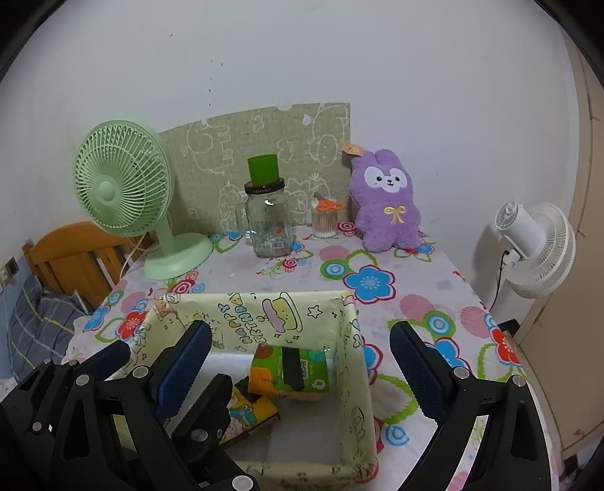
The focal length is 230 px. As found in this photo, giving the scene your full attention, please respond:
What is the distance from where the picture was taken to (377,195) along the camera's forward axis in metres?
0.41

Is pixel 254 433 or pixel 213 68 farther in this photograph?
pixel 213 68

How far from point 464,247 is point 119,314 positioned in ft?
2.96

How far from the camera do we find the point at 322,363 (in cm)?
20.7

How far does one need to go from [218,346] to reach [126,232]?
0.913ft

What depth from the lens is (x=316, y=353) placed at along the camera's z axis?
0.721 ft

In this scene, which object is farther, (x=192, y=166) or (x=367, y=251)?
(x=192, y=166)

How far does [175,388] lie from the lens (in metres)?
0.07

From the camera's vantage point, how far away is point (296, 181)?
50.4cm

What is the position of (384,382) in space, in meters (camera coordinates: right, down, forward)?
(0.090, 0.132, 0.211)

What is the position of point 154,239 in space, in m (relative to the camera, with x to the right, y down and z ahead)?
(-0.410, -0.054, 0.560)

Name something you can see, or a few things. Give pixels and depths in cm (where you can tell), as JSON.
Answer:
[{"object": "purple plush rabbit", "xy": [387, 204], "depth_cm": 40.1}, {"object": "green packet", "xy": [291, 372], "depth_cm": 19.2}, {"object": "yellow cartoon-print box", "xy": [355, 351], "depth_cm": 14.9}, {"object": "glass jar", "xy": [268, 226]}, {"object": "flowered tabletop", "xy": [408, 286], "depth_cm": 33.5}, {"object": "green fan", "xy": [124, 188], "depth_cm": 26.8}]

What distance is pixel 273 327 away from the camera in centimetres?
21.7

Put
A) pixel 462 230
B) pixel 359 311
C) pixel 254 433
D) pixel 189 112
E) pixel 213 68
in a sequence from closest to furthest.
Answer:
pixel 254 433, pixel 359 311, pixel 213 68, pixel 189 112, pixel 462 230

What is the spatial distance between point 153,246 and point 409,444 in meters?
0.67

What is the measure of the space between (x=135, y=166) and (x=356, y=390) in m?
0.38

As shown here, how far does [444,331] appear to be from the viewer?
0.829 feet

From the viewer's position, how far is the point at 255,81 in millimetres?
378
